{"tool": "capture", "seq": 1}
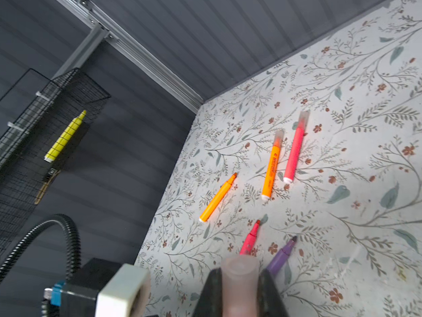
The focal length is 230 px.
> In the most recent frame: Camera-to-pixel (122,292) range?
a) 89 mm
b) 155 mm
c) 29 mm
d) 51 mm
b
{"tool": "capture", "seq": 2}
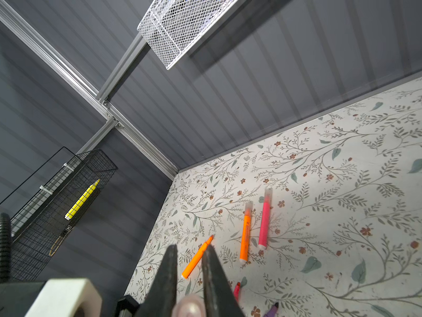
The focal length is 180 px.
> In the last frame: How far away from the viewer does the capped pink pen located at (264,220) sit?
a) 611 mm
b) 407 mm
b
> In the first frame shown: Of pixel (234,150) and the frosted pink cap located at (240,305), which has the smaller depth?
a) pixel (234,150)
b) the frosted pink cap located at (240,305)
b
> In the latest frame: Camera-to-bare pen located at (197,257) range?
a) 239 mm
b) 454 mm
b
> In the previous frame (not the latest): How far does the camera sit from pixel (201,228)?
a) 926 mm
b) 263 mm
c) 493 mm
c
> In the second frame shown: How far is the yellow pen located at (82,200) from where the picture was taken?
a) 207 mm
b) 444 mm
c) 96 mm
b
